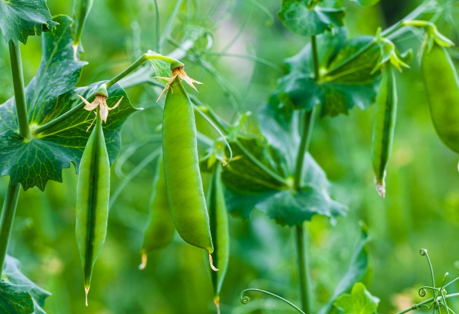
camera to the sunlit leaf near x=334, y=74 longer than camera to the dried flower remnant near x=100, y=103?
yes
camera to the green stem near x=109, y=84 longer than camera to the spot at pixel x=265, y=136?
no
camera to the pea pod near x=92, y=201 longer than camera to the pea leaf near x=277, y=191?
no
